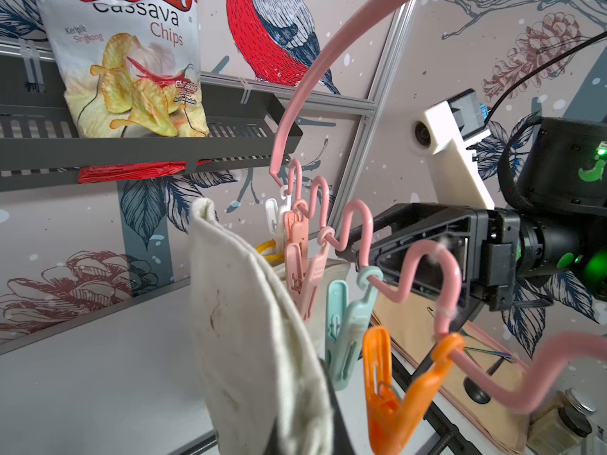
Range to the surface at (234, 197)? Measure in inches. 27
Between the surface at (37, 147) and the surface at (80, 387), which is nearer the lens? surface at (37, 147)
Camera-to-surface at (12, 371) range? Measure in inches. 16
Depth of the surface at (536, 316) from the viewer? Measure in inches. 25
Tell me the distance from the camera to the surface at (132, 40). Measure in inches. 11
Distance of the surface at (533, 323) from the lens? Measure in inches. 25
